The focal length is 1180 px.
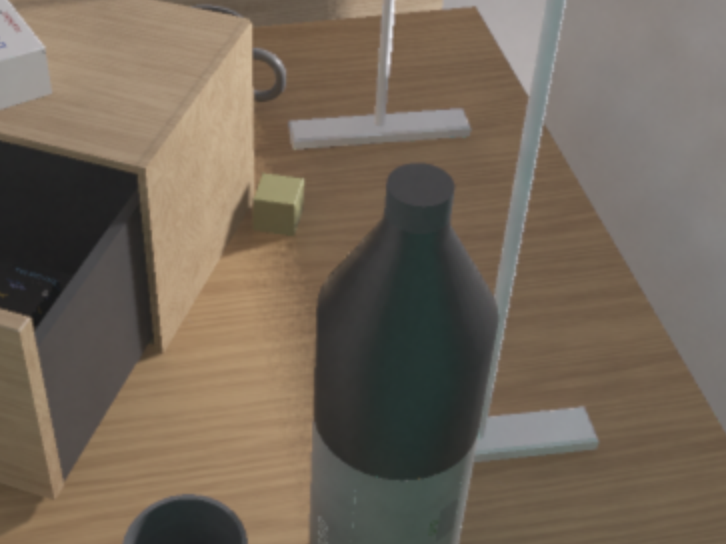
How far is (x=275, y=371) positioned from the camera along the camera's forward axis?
84.6 centimetres

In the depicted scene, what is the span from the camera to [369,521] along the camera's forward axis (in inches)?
24.47

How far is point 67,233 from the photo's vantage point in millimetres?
861

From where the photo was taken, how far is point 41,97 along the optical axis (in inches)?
30.68

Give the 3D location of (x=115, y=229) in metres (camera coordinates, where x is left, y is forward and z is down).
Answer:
(0.159, 0.746, -0.027)

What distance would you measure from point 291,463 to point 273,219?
0.227 m

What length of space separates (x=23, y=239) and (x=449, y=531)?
41.7 cm

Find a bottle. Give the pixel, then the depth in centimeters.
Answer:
(397, 413), 55.8 centimeters

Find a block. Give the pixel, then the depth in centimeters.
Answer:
(279,205), 92.7 centimeters

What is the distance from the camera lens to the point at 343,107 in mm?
1079

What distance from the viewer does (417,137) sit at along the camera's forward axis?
1.043m

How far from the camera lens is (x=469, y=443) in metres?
0.602

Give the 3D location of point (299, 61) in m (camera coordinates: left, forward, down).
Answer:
(0.062, 1.130, -0.205)

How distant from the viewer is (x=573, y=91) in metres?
1.267
